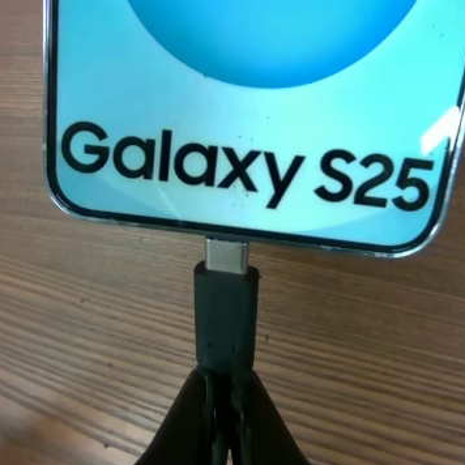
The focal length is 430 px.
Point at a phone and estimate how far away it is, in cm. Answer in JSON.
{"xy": [256, 118], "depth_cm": 6.9}
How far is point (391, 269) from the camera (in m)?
0.258
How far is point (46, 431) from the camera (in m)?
0.335
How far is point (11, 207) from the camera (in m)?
0.353
